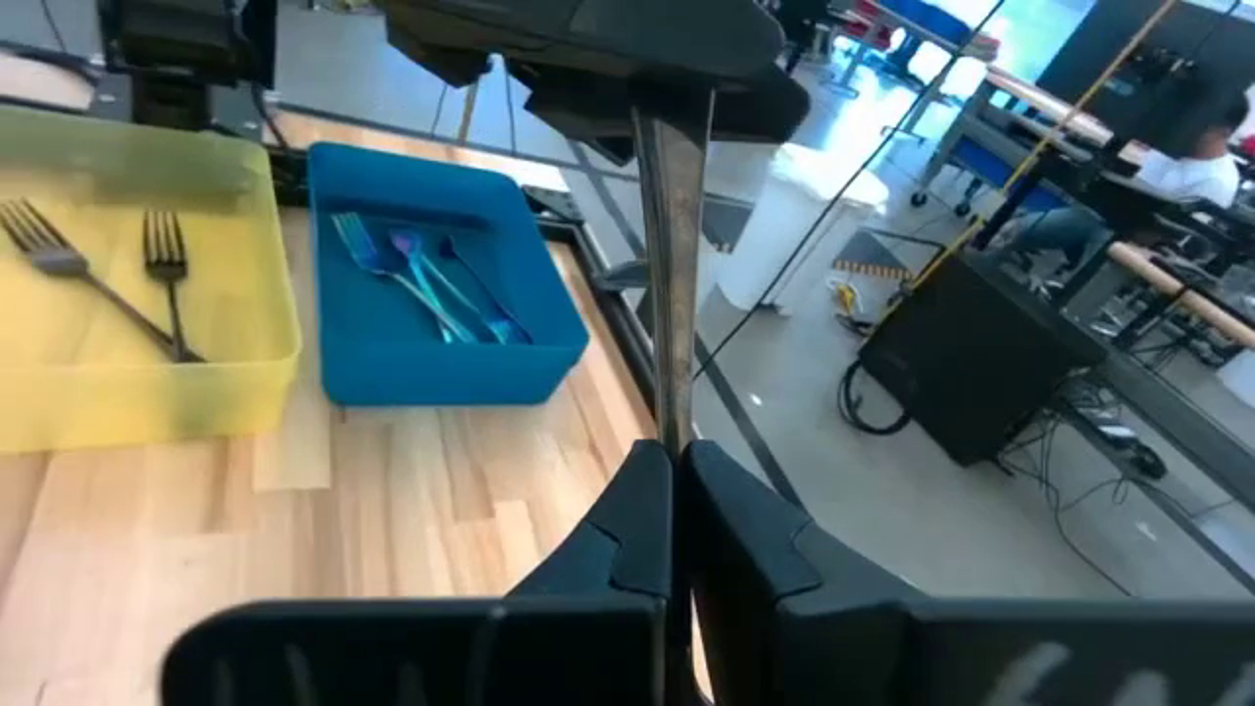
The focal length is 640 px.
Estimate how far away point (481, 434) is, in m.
0.46
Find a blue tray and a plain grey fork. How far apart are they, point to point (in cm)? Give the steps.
Blue tray: at (450, 373), depth ≈ 43.4 cm
Plain grey fork: at (667, 275), depth ≈ 10.6 cm
Offset in the image plane ≈ 12.9 cm
Depth offset = 43.4 − 10.6 = 32.8 cm
Total distance = √(offset in the image plane² + depth offset²) = √(12.9² + 32.8²) = 35.2 cm
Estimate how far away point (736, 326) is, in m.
2.42
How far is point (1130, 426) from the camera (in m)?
2.44
